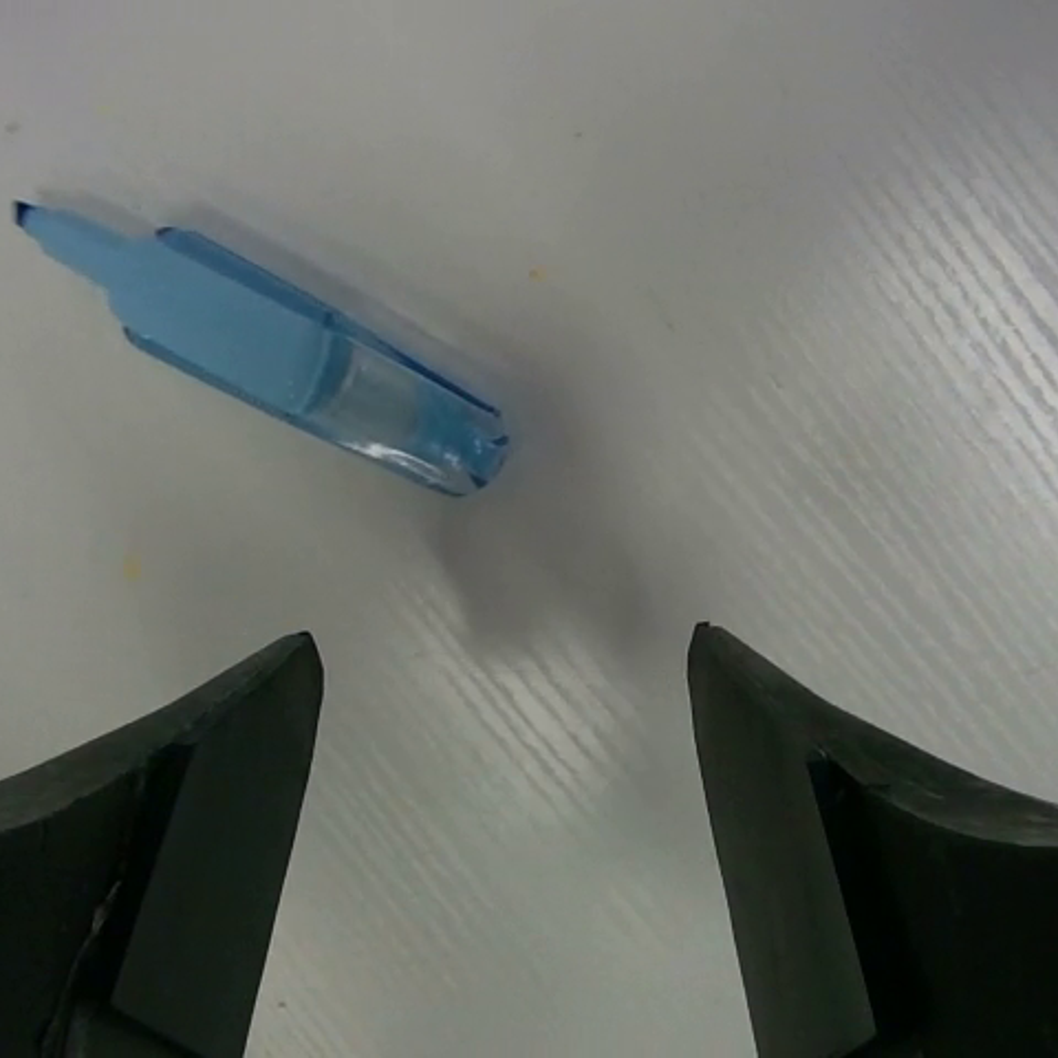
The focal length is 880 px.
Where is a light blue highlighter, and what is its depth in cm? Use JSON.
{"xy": [199, 307], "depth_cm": 17.1}
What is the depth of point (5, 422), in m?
0.199
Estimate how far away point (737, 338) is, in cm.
16.2
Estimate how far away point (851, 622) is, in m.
0.168
